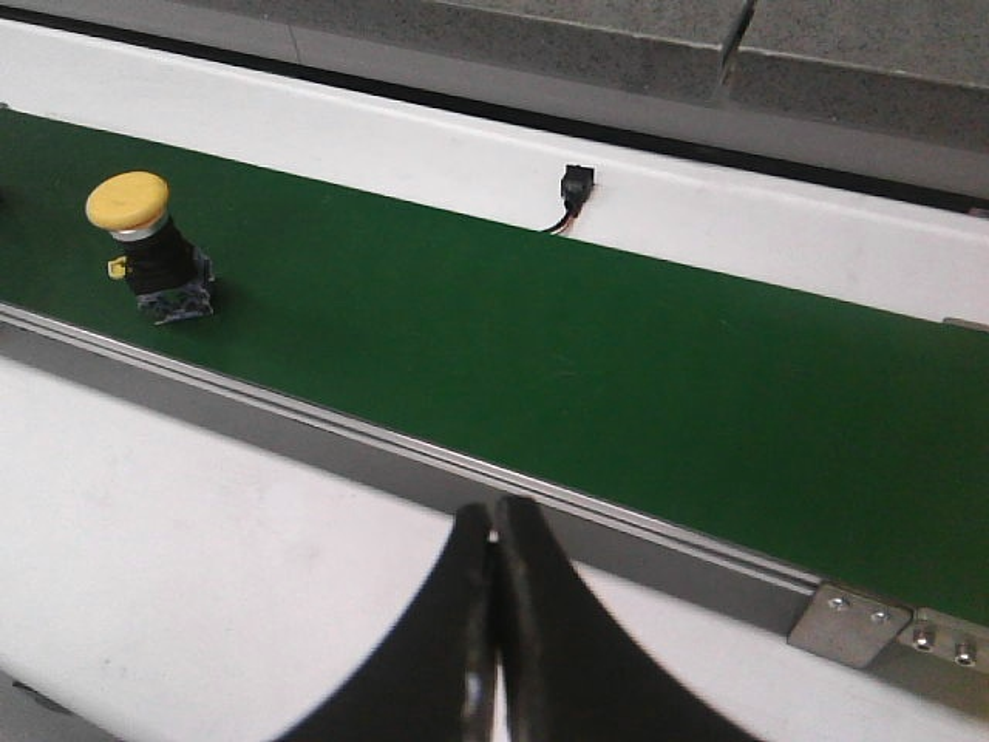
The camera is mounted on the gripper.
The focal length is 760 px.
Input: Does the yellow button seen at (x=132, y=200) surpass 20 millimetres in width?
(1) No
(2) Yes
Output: 2
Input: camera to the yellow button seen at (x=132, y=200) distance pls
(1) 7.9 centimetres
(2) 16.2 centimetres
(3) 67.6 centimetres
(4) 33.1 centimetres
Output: 4
